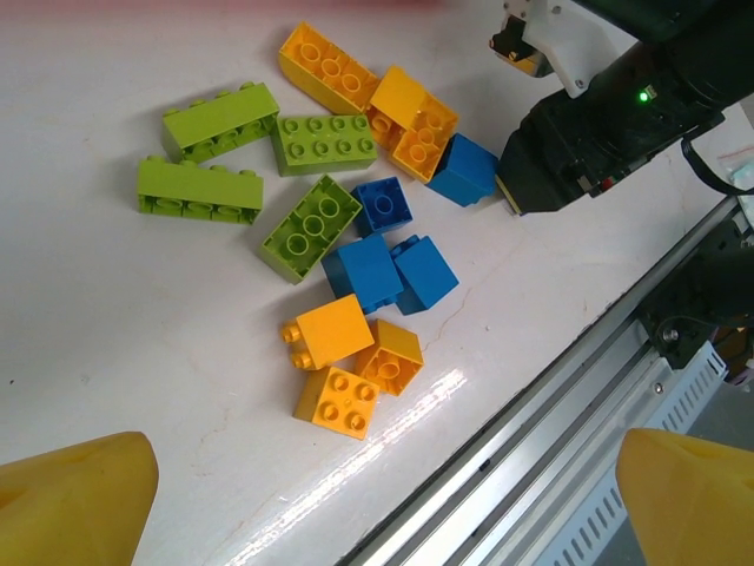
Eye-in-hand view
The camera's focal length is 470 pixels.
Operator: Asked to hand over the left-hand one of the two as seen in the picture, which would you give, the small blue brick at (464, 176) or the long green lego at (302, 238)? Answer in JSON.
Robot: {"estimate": "the long green lego"}
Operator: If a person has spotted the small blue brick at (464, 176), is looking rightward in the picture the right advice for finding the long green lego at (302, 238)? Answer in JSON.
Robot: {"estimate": "no"}
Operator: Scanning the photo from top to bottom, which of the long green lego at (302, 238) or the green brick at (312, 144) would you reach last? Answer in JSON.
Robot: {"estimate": "the long green lego"}
